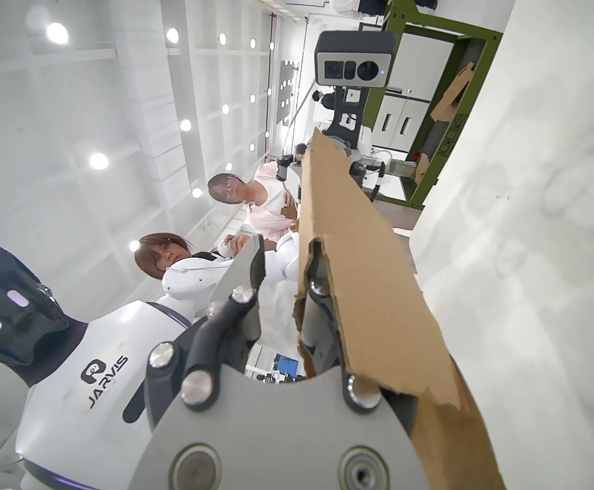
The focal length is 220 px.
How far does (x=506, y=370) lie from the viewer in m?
0.232

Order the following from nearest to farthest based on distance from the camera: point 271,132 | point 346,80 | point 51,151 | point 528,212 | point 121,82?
point 346,80, point 528,212, point 51,151, point 121,82, point 271,132

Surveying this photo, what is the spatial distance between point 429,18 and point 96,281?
191.56 inches

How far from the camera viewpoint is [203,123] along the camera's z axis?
186.74 inches

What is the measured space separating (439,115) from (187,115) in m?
4.814

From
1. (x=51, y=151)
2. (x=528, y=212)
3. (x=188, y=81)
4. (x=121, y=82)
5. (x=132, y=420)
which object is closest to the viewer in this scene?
(x=528, y=212)

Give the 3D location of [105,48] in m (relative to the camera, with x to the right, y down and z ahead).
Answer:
(-2.720, -2.781, 3.007)

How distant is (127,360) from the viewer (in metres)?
0.320

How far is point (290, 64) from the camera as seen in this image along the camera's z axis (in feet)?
20.143

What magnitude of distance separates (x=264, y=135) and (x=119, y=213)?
15.801 feet

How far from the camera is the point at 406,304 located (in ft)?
0.273

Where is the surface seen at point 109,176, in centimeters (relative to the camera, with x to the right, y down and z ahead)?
(-290.4, -97.3, 349.5)

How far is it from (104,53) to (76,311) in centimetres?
394.3

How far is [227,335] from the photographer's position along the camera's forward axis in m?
0.074

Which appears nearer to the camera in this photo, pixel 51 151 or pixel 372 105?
pixel 372 105

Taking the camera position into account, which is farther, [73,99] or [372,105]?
[73,99]

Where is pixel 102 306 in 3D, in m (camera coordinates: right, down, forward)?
(-3.204, 1.220, 3.684)

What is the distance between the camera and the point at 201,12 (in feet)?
12.989

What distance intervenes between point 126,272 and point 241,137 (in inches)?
170.03

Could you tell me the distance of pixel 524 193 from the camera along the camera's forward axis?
0.259 meters

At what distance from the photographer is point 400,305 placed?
0.267 ft

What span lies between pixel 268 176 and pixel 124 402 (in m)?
1.112

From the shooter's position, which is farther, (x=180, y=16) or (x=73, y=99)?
(x=180, y=16)
